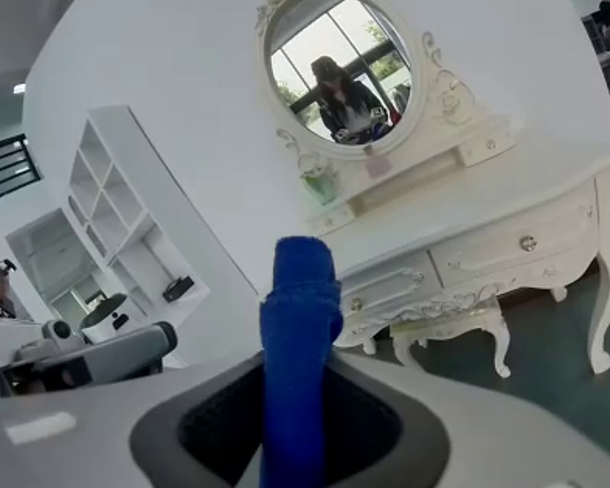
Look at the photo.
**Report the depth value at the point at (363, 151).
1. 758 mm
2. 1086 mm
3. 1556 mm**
1. 758 mm

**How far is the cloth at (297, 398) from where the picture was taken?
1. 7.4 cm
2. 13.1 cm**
1. 7.4 cm

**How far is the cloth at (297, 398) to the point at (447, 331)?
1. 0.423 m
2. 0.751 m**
2. 0.751 m

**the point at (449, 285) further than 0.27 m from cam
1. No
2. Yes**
2. Yes

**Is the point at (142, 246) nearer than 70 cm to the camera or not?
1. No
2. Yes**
1. No

